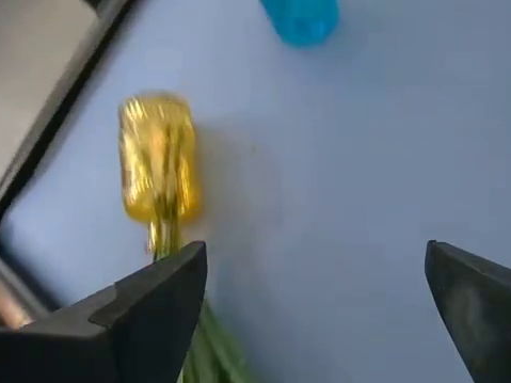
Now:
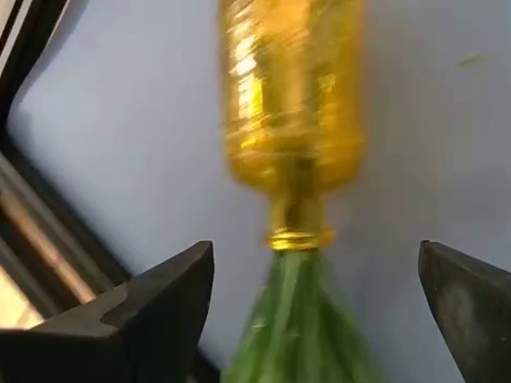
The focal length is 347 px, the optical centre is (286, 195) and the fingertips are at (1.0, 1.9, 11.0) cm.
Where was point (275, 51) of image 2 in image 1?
[147, 145]
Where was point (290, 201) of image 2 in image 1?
[161, 223]
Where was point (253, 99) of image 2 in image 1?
[137, 170]
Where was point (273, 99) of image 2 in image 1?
[147, 168]
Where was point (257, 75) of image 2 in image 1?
[139, 158]
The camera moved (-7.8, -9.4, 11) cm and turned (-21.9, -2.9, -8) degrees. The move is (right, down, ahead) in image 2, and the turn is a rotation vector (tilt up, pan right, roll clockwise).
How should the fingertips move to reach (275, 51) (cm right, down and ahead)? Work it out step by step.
Same point in image 1: (147, 145)
Lens distortion: small
Corrected for the turn = (147, 145) rotated by (21.9, 2.9, 8) degrees = (167, -25)
Shift in x = 167 - 275 = -108 px
Pixels from centre = 167 - 286 = -119 px
Depth = (focal length × move right - pixels from centre × move ahead) / shift = (347 × (-7.8) - (-119) × 11) / (-108) = (-2706.6 - (-1309)) / (-108) = -1397.6 / (-108) = 12.9 cm
Right of the camera = (x - centre x) × depth / focal length = (275 - 286) × 12.9 / 347 = -0.4 cm
Down from the camera = (y - centre y) × depth / focal length = (51 - 195) × 12.9 / 347 = -5.4 cm
From the fingertips = (right, down, depth) - fingertips = (-0.4, -5.4, 12.9) - (1.0, 1.9, 11.0) = (-1.4, -7.3, 1.9) cm
Would closing now pinch that exact spot? no
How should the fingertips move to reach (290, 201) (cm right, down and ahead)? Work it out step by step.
Same point in image 1: (161, 223)
Lens distortion: small
Corrected for the turn = (161, 223) rotated by (21.9, 2.9, 8) degrees = (181, 70)
Shift in y = 70 - 201 = -131 px
Pixels from centre = 70 - 195 = -125 px
Depth = (focal length × move down - pixels from centre × move ahead) / shift = (347 × (-9.4) - (-125) × 11) / (-131) = (-3261.8 - (-1375)) / (-131) = -1886.8 / (-131) = 14.4 cm
Right of the camera = (x - centre x) × depth / focal length = (290 - 286) × 14.4 / 347 = 0.2 cm
Down from the camera = (y - centre y) × depth / focal length = (201 - 195) × 14.4 / 347 = 0.2 cm
From the fingertips = (right, down, depth) - fingertips = (0.2, 0.2, 14.4) - (1.0, 1.9, 11.0) = (-0.8, -1.7, 3.4) cm
Would closing now pinch that exact spot? no
